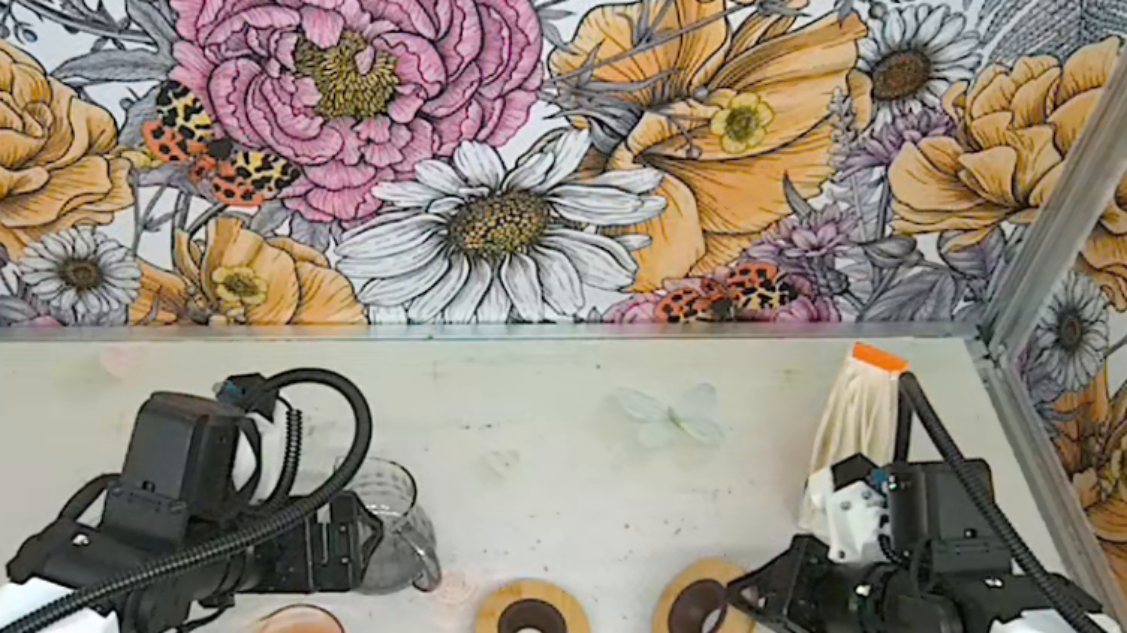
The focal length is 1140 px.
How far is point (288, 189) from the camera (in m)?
1.138
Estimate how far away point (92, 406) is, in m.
1.182
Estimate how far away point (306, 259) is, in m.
1.207
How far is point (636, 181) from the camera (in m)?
1.128
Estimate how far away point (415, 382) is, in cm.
120.7
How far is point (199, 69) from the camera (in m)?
1.039
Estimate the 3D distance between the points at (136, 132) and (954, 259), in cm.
86.0
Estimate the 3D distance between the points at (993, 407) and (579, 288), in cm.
45.1
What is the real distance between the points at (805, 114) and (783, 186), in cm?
8.4
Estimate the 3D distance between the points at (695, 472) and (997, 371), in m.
0.400
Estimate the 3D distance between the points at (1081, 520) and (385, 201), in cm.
77.0
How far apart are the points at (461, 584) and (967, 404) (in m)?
0.592
